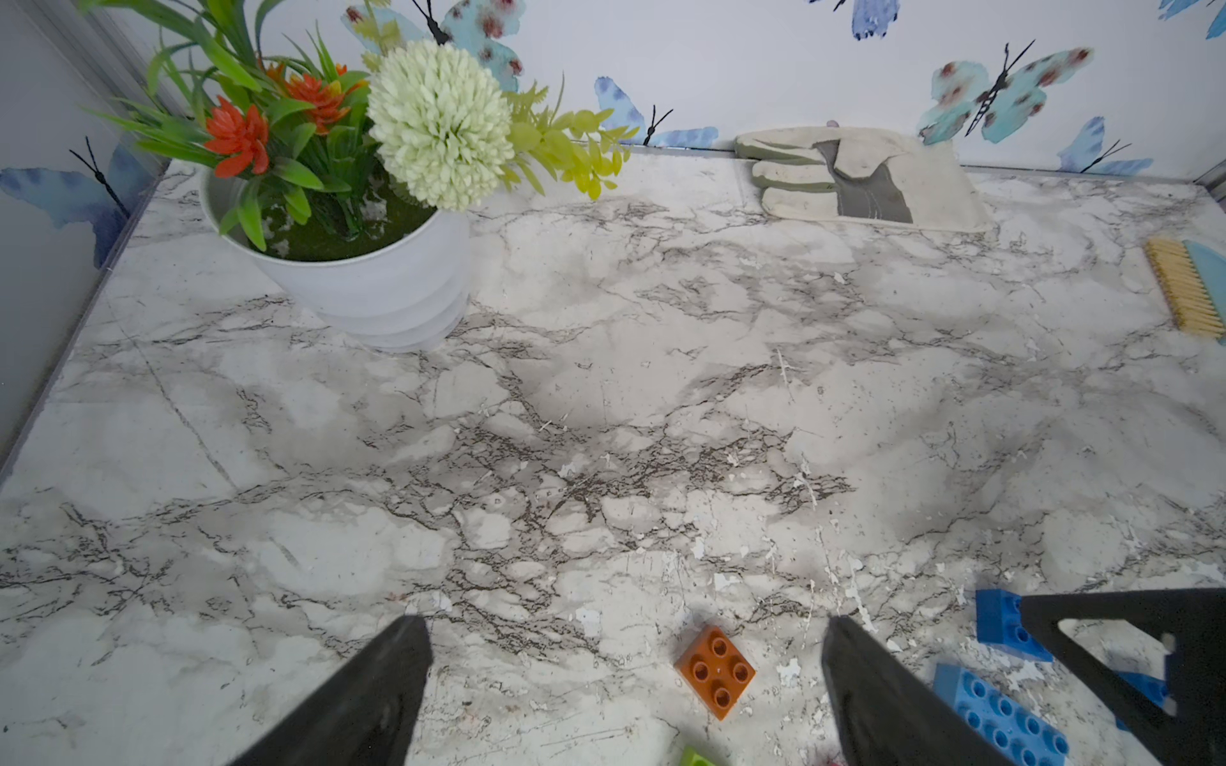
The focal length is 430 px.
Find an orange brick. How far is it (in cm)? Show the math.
Location: (714, 671)
Edges: (694, 690), (739, 652)
Apparent span = √((739 − 694)² + (690 − 652)²) = 59 px
Actual span ≈ 3.2 cm
Distance from the camera = focal length × actual span ÷ apparent span = 430 × 3.2 ÷ 59 = 23.3 cm
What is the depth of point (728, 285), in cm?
37.3
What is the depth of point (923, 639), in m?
0.276
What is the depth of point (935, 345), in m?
0.368
